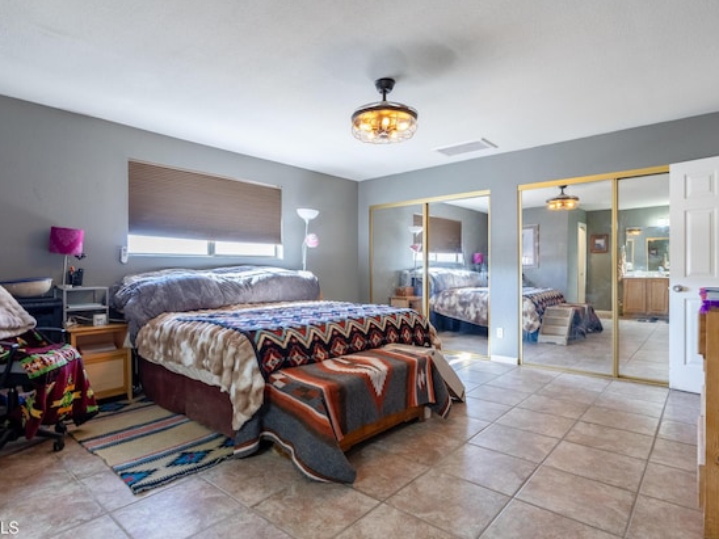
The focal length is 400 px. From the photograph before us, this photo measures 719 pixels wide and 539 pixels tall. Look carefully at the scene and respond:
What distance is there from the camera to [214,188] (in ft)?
14.7

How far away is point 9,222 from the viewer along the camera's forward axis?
306 centimetres

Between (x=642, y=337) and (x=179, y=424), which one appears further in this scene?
(x=642, y=337)

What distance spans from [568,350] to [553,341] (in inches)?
6.9

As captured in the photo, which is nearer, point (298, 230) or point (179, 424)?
point (179, 424)

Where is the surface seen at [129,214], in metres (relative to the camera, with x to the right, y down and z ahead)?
(-2.22, -0.53, 3.78)

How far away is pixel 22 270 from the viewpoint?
3.13 m

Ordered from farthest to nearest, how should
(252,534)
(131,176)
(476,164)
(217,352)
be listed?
(476,164) > (131,176) > (217,352) > (252,534)

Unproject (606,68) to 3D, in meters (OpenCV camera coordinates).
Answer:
(1.65, -1.34, 2.76)

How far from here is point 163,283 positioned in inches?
135

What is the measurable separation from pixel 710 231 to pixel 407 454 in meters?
3.16

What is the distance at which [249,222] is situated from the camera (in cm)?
481

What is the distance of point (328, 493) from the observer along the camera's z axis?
76.4 inches

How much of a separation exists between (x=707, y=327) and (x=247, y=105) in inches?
128

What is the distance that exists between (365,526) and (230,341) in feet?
4.19

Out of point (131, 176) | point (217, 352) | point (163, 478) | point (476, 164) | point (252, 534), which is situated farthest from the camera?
point (476, 164)

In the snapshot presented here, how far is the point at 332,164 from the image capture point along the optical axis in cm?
519

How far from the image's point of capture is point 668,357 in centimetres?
381

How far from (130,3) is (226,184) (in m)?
2.63

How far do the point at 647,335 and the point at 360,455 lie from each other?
3.28 meters

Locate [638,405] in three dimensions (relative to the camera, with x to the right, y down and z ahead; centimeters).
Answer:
(219, 108, 324)

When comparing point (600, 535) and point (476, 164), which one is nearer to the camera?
point (600, 535)

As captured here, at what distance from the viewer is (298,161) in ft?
16.6
